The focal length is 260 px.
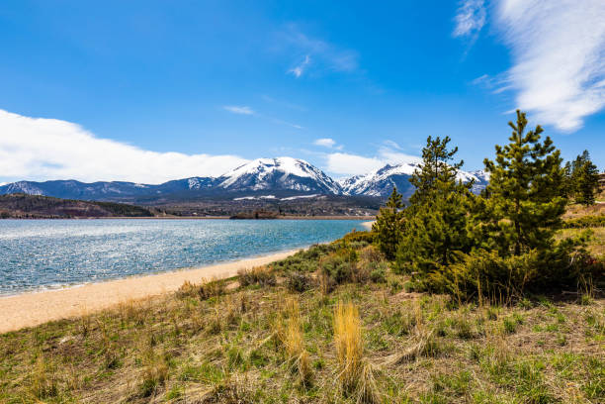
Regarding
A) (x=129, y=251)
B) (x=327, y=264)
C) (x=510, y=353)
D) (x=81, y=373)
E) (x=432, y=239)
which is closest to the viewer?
(x=510, y=353)

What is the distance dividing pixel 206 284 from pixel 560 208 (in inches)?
564

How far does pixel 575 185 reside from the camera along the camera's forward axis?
39.0m

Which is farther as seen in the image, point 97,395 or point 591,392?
point 97,395

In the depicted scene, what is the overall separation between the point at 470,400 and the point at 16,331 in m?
15.2

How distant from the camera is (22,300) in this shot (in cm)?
1593

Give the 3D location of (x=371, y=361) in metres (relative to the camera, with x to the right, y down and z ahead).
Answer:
(1.23, 2.86, 4.70)

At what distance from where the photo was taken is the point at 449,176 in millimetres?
14438

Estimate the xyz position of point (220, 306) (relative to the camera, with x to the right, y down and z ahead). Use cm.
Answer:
(-315, 403, 1010)

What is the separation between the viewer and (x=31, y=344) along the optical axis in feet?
27.8

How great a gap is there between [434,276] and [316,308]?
12.8ft

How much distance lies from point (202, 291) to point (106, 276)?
53.5ft

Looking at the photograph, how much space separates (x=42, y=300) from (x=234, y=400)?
19.2 m

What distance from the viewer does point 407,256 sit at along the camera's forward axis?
464 inches

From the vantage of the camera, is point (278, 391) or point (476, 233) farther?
point (476, 233)

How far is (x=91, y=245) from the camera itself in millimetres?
45844

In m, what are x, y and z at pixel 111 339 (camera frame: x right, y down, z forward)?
(-5.88, 4.21, 8.05)

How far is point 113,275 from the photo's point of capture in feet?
77.9

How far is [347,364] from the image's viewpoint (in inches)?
161

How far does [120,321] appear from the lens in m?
9.86

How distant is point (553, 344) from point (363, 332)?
10.8 ft

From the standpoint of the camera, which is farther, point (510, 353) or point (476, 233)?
point (476, 233)

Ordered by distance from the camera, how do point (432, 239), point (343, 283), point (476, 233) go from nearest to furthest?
point (476, 233)
point (432, 239)
point (343, 283)
